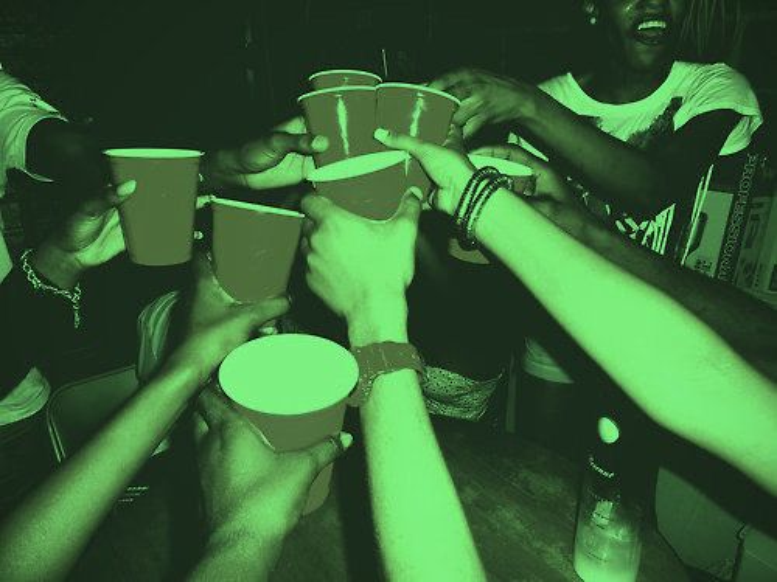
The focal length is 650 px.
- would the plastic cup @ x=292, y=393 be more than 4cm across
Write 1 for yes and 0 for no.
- 1
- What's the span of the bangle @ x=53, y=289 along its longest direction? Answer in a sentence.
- The longest measurement of the bangle @ x=53, y=289 is around 6.6cm.
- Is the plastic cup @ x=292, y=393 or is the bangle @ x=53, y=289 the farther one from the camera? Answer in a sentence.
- Of the plastic cup @ x=292, y=393 and the bangle @ x=53, y=289, the more remote from the camera is the bangle.
